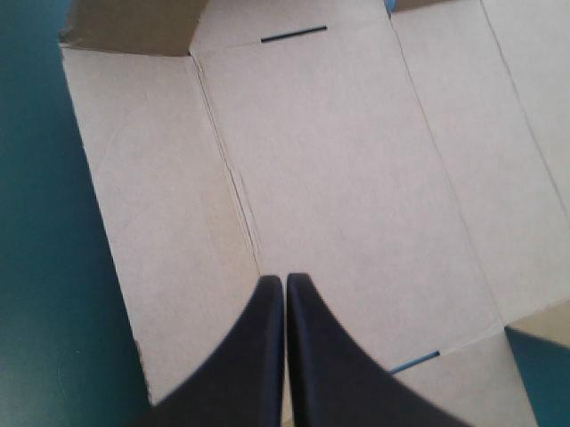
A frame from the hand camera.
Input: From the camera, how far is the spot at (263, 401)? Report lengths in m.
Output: 0.064
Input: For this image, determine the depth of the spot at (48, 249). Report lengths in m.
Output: 0.302
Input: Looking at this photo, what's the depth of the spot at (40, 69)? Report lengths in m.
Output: 0.328
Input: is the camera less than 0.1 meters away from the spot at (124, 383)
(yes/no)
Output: no
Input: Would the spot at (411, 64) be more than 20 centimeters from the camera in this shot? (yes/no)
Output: yes
